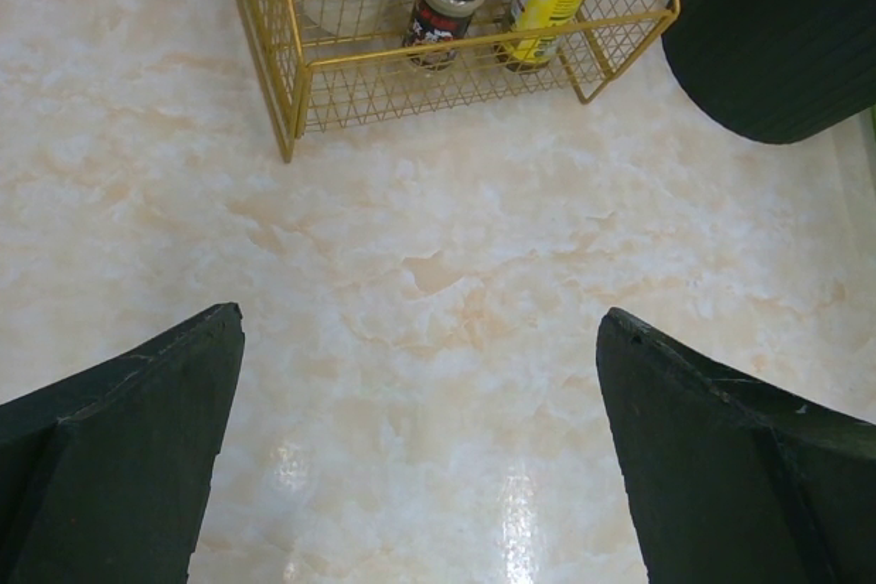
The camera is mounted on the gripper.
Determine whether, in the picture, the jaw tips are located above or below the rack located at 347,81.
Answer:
In the picture, the jaw tips are below the rack located at 347,81.
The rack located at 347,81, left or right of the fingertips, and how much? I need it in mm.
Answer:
Approximately 50 millimeters left.
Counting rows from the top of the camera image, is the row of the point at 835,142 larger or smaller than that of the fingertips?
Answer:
The row number is smaller for the point at 835,142.
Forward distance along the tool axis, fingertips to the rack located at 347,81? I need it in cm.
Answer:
Looks like 31.0 centimeters.
